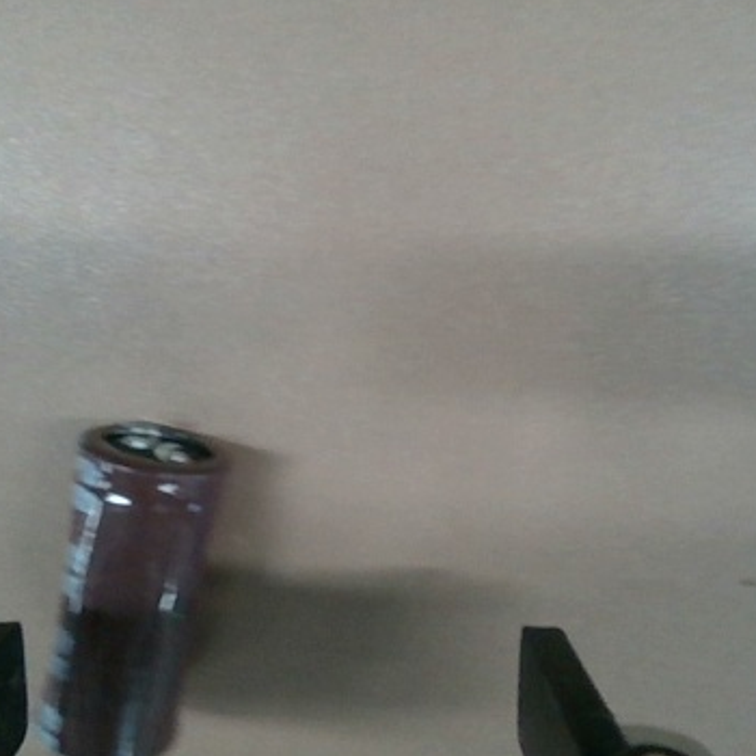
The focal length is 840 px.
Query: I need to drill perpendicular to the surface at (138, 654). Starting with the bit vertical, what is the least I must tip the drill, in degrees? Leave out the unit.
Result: 30
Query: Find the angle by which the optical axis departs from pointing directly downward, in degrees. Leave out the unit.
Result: 9
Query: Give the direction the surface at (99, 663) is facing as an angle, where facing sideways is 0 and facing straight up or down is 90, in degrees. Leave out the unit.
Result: 81
